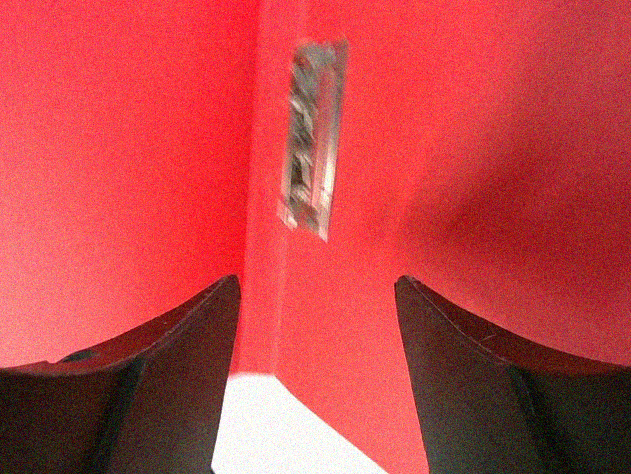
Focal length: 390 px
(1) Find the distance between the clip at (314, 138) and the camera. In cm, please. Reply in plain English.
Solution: The camera sees the clip at (314, 138) at a depth of 19.7 cm.
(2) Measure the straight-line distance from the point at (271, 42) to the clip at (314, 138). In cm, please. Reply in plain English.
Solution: The distance from the point at (271, 42) to the clip at (314, 138) is 6.0 cm.
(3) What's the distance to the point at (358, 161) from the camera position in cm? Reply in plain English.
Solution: From the viewpoint of this photo, the point at (358, 161) is 17.9 cm away.
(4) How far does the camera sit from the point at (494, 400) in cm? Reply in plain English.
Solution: The camera's distance to the point at (494, 400) comes out to 6.7 cm.
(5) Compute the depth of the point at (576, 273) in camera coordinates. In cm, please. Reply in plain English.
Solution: The z-distance from the camera to the point at (576, 273) is 12.1 cm.
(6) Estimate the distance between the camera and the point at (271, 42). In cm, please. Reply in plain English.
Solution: From the viewpoint of this photo, the point at (271, 42) is 20.7 cm away.
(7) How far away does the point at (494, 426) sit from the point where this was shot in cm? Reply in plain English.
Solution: The distance between the lens and the point at (494, 426) is 6.7 cm.
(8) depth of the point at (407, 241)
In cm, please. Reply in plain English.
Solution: The scene depth at the point at (407, 241) is 16.6 cm.
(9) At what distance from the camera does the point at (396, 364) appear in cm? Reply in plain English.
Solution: The picture puts the point at (396, 364) at a depth of 17.8 cm.
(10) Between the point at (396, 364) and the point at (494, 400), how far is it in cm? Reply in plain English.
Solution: The point at (396, 364) lies at a distance from the point at (494, 400) of about 11.6 cm.
